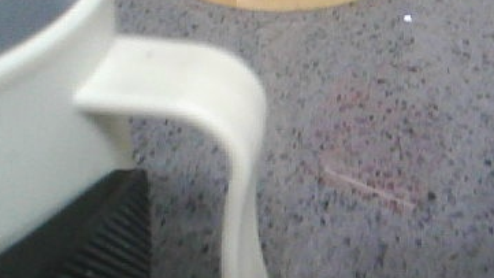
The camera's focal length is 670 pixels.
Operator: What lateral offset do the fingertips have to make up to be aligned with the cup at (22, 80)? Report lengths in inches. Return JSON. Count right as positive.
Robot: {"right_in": -1.8}
